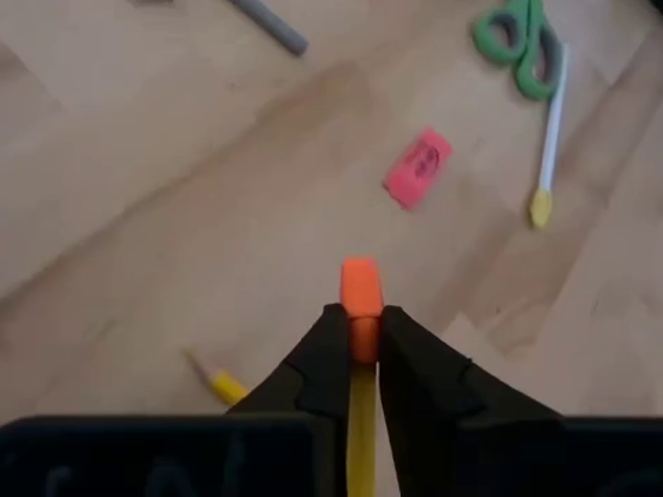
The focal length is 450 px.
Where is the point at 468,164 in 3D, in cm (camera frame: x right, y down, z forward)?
(8.3, -5.0, 27.0)

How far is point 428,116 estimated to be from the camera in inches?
10.55

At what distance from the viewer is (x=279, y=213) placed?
0.680ft

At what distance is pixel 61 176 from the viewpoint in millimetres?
172

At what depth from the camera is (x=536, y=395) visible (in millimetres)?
239

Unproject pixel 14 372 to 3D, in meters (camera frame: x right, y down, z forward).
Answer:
(-0.107, 0.042, 0.147)

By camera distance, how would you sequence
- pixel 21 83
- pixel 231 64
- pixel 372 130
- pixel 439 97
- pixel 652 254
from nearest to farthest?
pixel 21 83 → pixel 231 64 → pixel 372 130 → pixel 439 97 → pixel 652 254

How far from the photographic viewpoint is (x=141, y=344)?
6.55 inches

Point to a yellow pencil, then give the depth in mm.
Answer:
(359,413), 104 mm

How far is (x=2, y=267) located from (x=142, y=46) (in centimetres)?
11.5

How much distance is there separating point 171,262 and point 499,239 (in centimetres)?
18.3

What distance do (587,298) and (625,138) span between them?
15.8 centimetres

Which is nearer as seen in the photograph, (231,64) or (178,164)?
(178,164)

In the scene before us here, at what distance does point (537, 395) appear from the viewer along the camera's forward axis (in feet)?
0.786

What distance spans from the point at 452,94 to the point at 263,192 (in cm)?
15.0

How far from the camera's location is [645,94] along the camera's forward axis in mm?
391

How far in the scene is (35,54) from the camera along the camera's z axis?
0.596ft

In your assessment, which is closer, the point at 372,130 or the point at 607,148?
the point at 372,130
